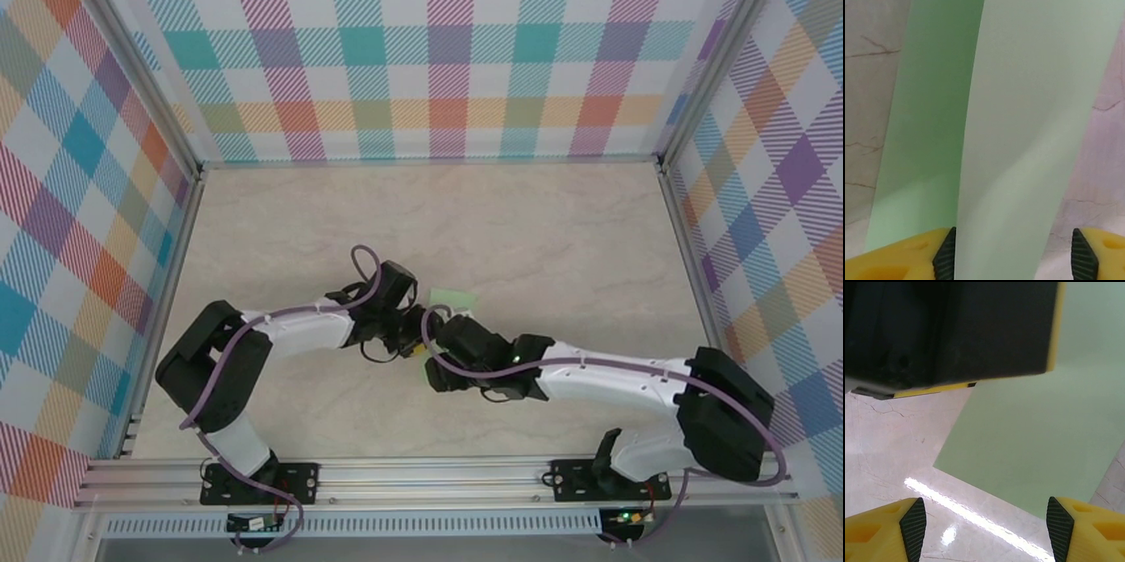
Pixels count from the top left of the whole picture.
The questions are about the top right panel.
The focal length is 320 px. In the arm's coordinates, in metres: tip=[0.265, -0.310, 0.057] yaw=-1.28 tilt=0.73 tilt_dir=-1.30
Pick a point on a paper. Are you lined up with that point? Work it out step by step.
Paper: at (1034, 105)
Where the gripper would land if it went straight down: (944, 183)
Offset right in the image ≈ 0.044 m
Offset up in the image ≈ 0.019 m
Image right, in the arm's axes = (cos(yaw), sin(yaw)) = (cos(-1.28), sin(-1.28)) = (0.287, -0.958)
Image up, in the arm's axes = (-sin(yaw), cos(yaw)) = (0.958, 0.287)
Move = offset right × image right + offset up × image up = 0.044 × (0.287, -0.958) + 0.019 × (0.958, 0.287) = (0.031, -0.037) m
Goal = tip + move = (0.265, -0.310) + (0.031, -0.037) = (0.296, -0.347) m
Length of the move = √(0.031² + (-0.037)²) = 0.048 m
Lined up (within 0.02 m)? 0.048 ≥ 0.02, so no
